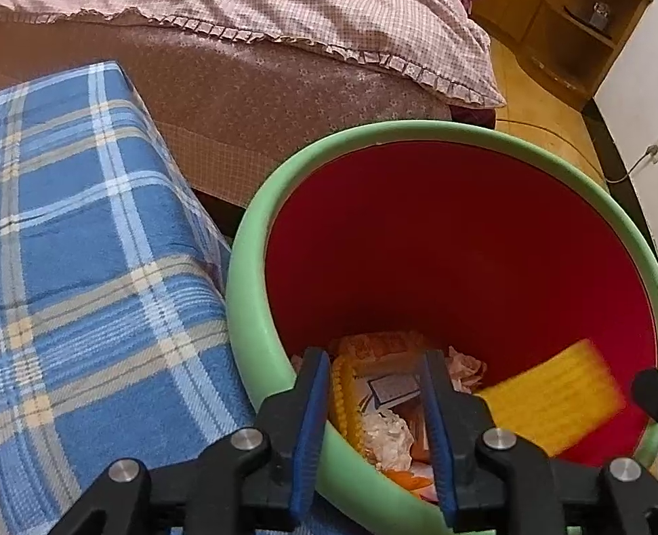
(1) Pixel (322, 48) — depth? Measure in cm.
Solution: Around 54.4 centimetres
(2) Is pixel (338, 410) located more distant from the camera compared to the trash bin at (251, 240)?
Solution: Yes
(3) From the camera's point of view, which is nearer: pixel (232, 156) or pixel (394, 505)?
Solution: Pixel (394, 505)
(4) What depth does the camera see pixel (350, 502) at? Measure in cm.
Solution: Around 11.4 centimetres
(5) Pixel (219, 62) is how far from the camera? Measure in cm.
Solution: Around 57.1 centimetres
